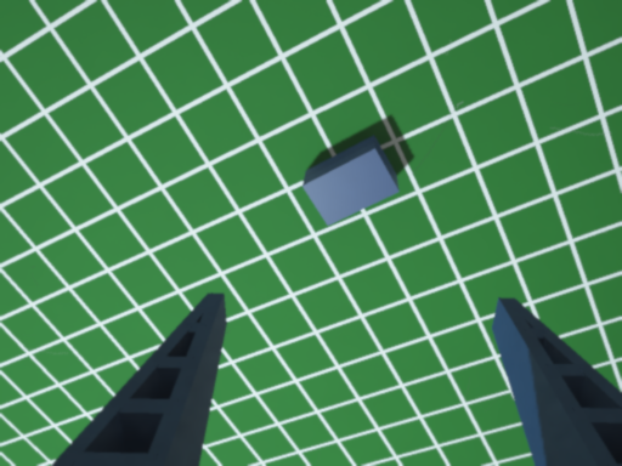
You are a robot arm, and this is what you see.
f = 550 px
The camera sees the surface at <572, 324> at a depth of 11.2 inches.
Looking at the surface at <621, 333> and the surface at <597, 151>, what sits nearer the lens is the surface at <597, 151>.
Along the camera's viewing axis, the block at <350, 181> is 9.3 inches out.
